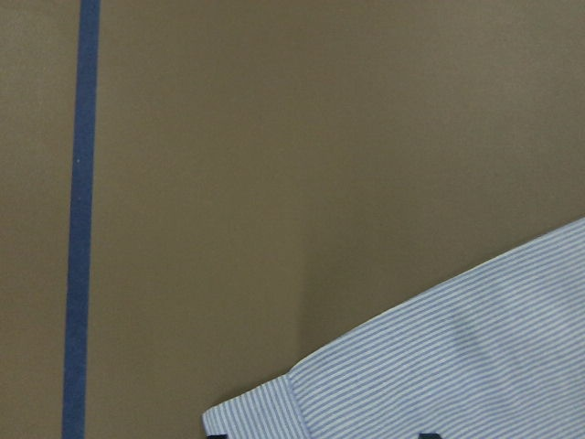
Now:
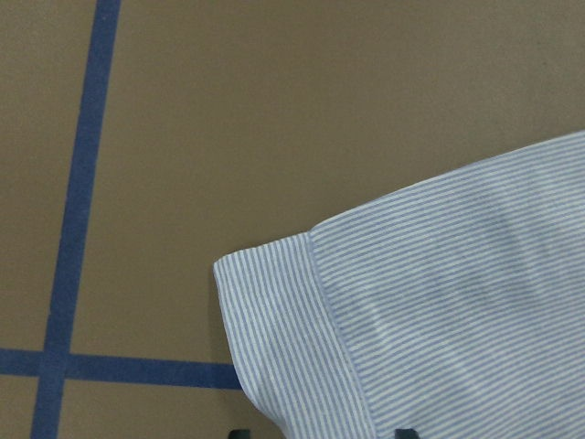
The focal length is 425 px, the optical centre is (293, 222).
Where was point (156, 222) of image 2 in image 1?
[147, 381]
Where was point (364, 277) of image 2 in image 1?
[344, 413]
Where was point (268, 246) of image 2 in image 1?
[250, 393]
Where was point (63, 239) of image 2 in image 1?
[66, 408]
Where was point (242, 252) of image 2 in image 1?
[227, 403]
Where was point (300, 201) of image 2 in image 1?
[277, 343]
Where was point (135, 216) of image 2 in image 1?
[128, 378]
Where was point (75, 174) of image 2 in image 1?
[71, 346]
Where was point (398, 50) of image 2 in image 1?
[355, 185]
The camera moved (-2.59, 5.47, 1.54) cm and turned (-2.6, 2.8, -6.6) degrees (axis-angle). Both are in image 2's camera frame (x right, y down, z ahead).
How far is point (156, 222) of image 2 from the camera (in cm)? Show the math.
Same point in image 1: (147, 381)
Lens distortion: small
With the camera's turn undone = (147, 381) rotated by (2.6, -2.8, 6.6) degrees = (109, 343)
Shift in y = 343 − 222 = 121 px
Pixels from centre = 343 − 222 = 121 px
Depth = (focal length × move down − pixels from centre × move ahead) / shift = (425 × 5.47 − 121 × 1.54) / 121 = (2324.75 − 186.34) / 121 = 2138.41 / 121 = 17.7 cm
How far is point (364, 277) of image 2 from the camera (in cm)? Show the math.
Same point in image 1: (344, 413)
Lens distortion: small
With the camera's turn undone = (344, 413) rotated by (2.6, -2.8, 6.6) degrees = (302, 393)
Shift in y = 393 − 277 = 116 px
Pixels from centre = 393 − 222 = 171 px
Depth = (focal length × move down − pixels from centre × move ahead) / shift = (425 × 5.47 − 171 × 1.54) / 116 = (2324.75 − 263.34) / 116 = 2061.41 / 116 = 17.8 cm
